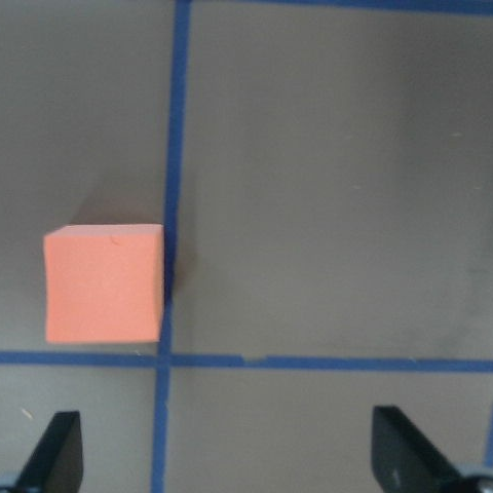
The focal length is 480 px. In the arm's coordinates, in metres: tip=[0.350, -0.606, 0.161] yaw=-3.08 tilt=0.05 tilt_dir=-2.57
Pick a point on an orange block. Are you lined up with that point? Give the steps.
Orange block: pixel (105, 267)
Where the gripper would land: (198, 315)
Offset right in the image ≈ -0.052 m
Offset up in the image ≈ 0.041 m
Image right, in the arm's axes = (cos(yaw), sin(yaw)) = (cos(-3.08), sin(-3.08)) = (-0.998, -0.062)
Image up, in the arm's axes = (-sin(yaw), cos(yaw)) = (0.062, -0.998)
Move = offset right * image right + offset up * image up = -0.052 * (-0.998, -0.062) + 0.041 * (0.062, -0.998) = (0.054, -0.038) m
Goal = tip + move = (0.350, -0.606) + (0.054, -0.038) = (0.404, -0.644) m
Length of the move = sqrt(0.054^2 + (-0.038)^2) = 0.066 m
Lined up (within 0.02 m)? 0.066 >= 0.02, so no
